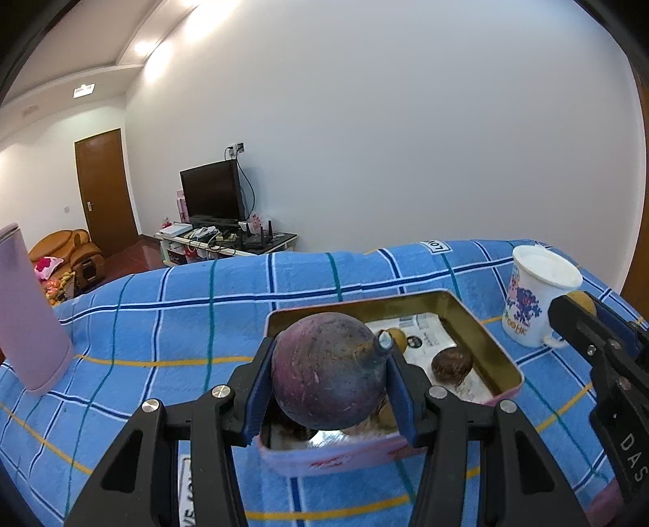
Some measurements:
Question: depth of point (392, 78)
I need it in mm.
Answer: 856 mm

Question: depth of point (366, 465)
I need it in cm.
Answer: 13.7 cm

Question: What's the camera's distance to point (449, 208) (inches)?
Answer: 40.5 in

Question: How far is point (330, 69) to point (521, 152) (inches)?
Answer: 40.3 in

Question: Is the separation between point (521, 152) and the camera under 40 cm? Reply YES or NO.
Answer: NO

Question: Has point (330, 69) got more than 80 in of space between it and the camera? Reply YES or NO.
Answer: NO

